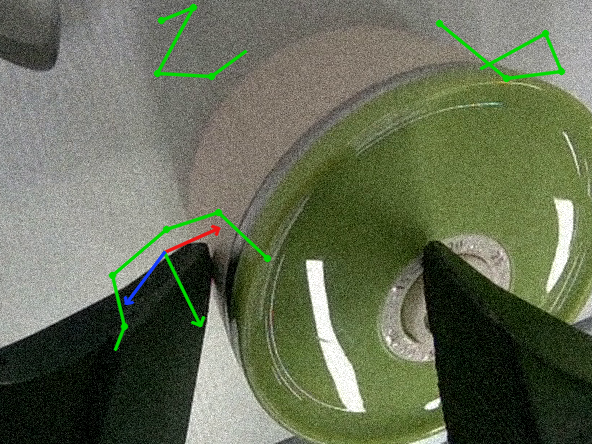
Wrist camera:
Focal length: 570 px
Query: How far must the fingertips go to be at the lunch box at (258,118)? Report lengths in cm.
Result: 4.0
